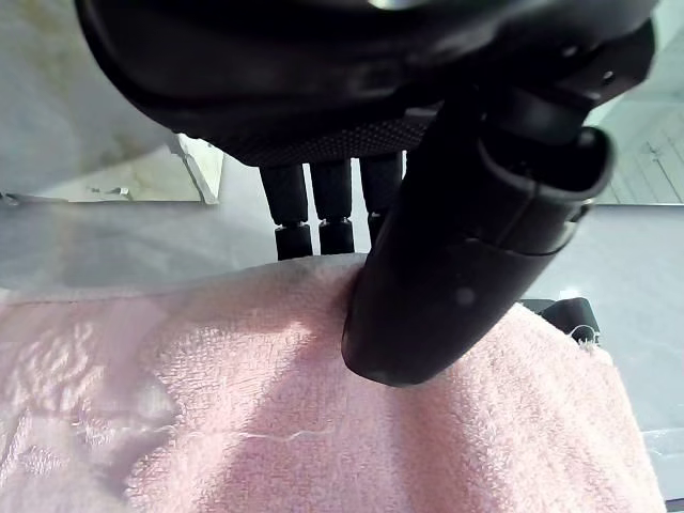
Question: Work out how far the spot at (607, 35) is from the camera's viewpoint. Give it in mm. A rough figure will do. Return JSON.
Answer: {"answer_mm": 42}

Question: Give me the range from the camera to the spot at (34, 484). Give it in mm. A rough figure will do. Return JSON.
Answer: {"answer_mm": 122}

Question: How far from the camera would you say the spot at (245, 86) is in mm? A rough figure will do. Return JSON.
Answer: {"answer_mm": 47}

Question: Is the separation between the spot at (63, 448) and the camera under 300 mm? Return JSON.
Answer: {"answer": true}

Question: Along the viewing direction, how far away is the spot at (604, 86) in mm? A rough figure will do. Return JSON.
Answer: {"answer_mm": 47}

